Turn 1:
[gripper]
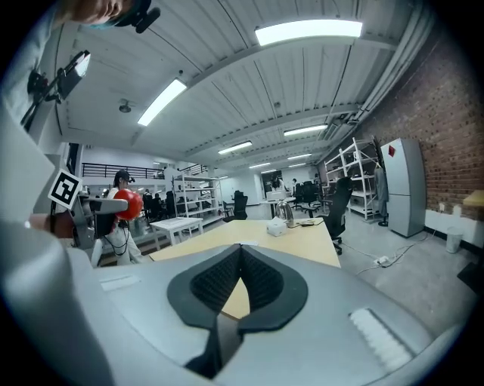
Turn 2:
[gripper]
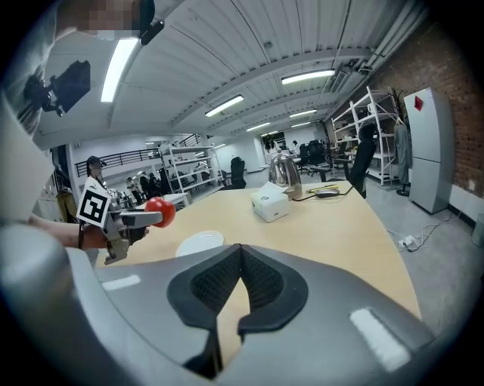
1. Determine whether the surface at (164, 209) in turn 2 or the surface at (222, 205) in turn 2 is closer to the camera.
The surface at (164, 209) in turn 2 is nearer the lens.
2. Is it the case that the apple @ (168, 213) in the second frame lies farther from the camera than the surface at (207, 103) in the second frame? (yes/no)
No
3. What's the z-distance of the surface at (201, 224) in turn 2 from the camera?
It's about 0.47 m away.
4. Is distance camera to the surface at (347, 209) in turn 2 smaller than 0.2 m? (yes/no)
No
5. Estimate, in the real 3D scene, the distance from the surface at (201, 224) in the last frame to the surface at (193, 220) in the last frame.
approx 0.10 m
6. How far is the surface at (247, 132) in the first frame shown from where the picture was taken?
2.90 m, roughly.
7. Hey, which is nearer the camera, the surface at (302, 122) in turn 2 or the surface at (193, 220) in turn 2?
The surface at (193, 220) in turn 2.
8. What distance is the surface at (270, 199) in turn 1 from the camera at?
It's roughly 2.94 m from the lens.
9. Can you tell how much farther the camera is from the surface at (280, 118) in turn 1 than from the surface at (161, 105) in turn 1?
Close to 1.30 m.
